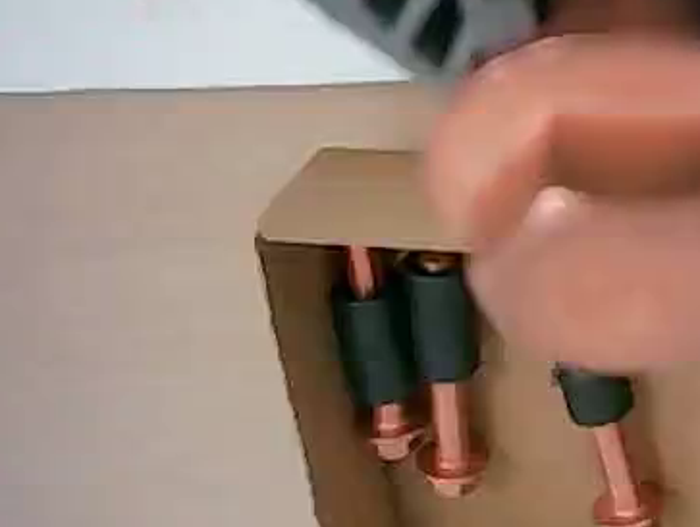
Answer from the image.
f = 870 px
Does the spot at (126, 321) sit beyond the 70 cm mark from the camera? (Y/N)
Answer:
N
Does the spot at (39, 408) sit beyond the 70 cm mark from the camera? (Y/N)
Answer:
N
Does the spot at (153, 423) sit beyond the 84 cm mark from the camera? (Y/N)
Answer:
N
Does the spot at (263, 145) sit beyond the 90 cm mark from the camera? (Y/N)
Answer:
N
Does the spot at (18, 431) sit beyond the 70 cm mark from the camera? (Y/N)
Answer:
N
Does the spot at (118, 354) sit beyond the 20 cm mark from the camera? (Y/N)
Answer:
Y
